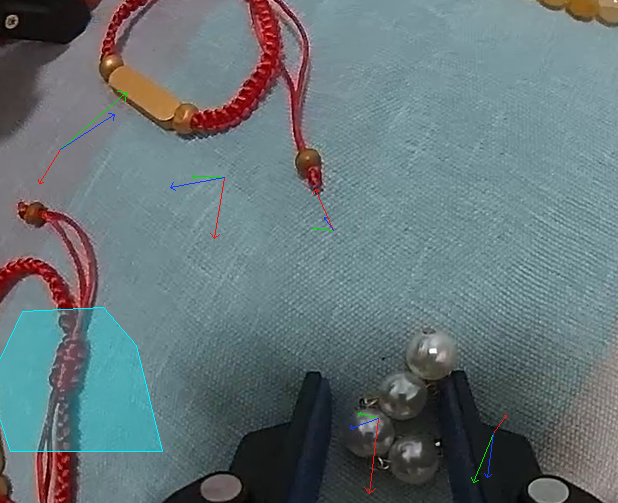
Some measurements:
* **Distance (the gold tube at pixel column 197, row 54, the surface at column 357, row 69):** 4.9 cm
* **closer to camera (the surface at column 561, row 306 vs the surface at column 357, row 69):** the surface at column 561, row 306
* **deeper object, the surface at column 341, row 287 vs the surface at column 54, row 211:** the surface at column 54, row 211
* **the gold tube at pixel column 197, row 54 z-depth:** 15.0 cm
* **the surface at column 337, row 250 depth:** 12.3 cm
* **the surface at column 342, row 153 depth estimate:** 13.2 cm
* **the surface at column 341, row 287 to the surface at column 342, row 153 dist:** 3.5 cm
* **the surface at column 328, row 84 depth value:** 14.0 cm
